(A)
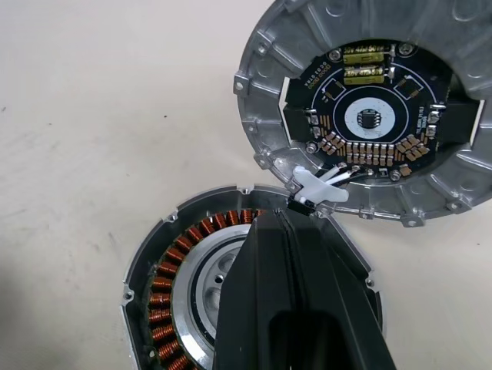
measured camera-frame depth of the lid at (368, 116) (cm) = 10.0
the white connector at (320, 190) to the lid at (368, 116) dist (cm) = 3.6
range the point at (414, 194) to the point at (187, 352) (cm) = 9.7
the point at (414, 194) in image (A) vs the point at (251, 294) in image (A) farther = point at (414, 194) in image (A)
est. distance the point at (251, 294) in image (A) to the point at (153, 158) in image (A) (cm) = 13.5
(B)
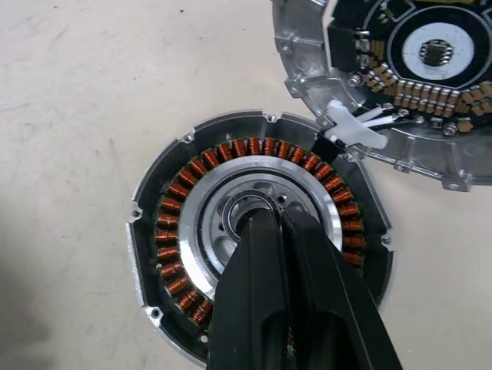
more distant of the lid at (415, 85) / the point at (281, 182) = point at (281, 182)
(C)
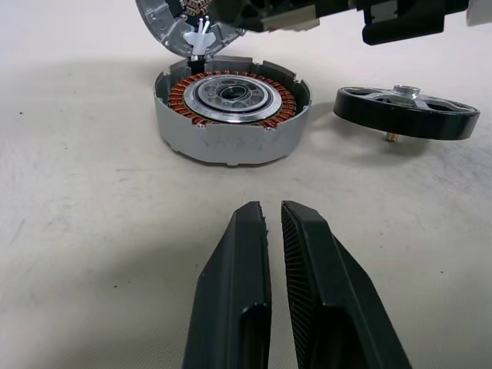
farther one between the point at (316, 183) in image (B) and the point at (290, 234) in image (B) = point at (316, 183) in image (B)
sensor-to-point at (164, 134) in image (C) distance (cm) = 17.1
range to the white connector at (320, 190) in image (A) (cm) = 12.5
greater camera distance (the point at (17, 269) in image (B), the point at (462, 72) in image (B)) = point at (17, 269) in image (B)
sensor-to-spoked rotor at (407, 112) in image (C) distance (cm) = 16.3
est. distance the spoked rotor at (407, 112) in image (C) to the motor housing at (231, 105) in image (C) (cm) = 9.7
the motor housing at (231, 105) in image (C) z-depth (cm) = 17.3
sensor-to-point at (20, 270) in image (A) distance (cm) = 13.8
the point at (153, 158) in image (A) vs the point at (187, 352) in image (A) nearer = point at (187, 352) in image (A)
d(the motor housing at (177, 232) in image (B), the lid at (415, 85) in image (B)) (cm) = 9.1
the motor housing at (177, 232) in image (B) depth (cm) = 11.2
